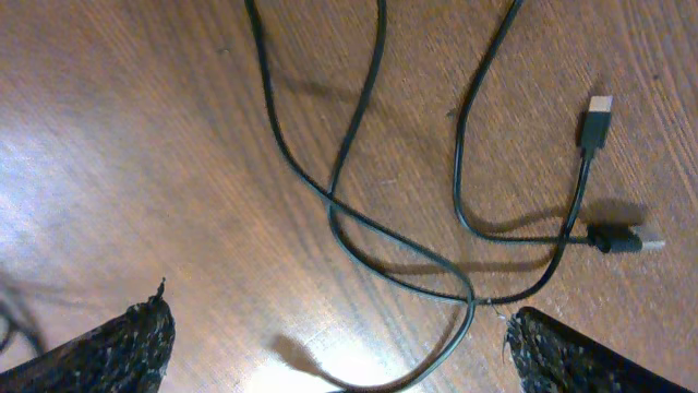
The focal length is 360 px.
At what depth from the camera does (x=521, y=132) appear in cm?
16.2

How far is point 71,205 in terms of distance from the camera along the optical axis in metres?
0.16

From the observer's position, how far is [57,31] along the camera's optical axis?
14.6 cm

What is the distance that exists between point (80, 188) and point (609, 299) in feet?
0.87

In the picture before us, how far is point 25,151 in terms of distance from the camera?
0.514 feet

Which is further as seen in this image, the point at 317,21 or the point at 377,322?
the point at 377,322

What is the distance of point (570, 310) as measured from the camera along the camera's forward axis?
0.602ft

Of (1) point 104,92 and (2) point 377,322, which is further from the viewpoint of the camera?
(2) point 377,322

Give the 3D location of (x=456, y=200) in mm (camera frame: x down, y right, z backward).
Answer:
(1, 50, -167)

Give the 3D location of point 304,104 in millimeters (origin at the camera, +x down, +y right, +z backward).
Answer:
(-41, -20, -156)

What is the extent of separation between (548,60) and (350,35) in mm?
88

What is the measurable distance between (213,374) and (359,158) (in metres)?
0.14

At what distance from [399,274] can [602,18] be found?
146 millimetres

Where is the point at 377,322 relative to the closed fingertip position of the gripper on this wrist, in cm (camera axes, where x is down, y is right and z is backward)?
(3.1, 1.5, -8.6)

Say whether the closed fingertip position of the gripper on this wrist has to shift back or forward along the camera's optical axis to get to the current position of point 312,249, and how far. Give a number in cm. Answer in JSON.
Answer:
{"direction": "forward", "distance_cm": 7.6}

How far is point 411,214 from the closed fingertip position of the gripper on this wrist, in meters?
0.08

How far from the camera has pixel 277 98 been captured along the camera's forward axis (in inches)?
6.11

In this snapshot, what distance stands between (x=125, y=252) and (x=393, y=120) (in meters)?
0.14

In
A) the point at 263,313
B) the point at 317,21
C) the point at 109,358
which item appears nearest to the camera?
the point at 109,358

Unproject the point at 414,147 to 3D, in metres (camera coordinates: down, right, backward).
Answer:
(-0.022, 0.030, -0.162)

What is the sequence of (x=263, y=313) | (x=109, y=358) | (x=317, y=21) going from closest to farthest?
1. (x=109, y=358)
2. (x=317, y=21)
3. (x=263, y=313)

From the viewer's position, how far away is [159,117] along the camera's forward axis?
0.16 metres

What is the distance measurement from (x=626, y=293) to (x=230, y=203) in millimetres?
206

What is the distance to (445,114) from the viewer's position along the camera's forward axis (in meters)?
0.16

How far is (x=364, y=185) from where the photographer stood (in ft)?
0.54

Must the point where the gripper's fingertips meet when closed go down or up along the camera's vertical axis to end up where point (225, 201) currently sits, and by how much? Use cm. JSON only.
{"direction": "up", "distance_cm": 3.2}

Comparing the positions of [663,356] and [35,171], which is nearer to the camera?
[35,171]
